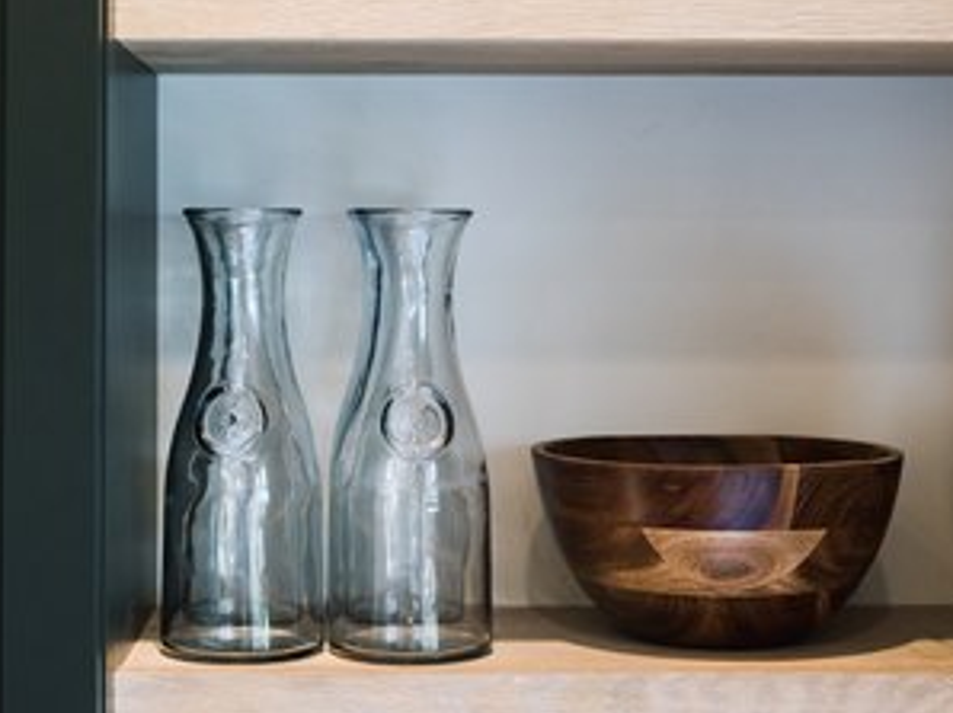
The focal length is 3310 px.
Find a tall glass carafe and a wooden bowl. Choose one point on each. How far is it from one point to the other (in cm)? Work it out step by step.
Tall glass carafe: at (241, 462), depth ≈ 192.8 cm
Wooden bowl: at (717, 529), depth ≈ 187.1 cm
Gap in the image plane ≈ 27.5 cm
Depth gap = 192.8 - 187.1 = 5.7 cm
Total distance = √(gap in the image plane² + depth gap²) = √(27.5² + 5.7²) = 28.1 cm
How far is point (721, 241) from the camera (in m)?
2.111
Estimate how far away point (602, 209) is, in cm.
210.6
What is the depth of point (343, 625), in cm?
191.9
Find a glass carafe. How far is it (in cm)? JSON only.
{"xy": [407, 458], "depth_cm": 193.0}
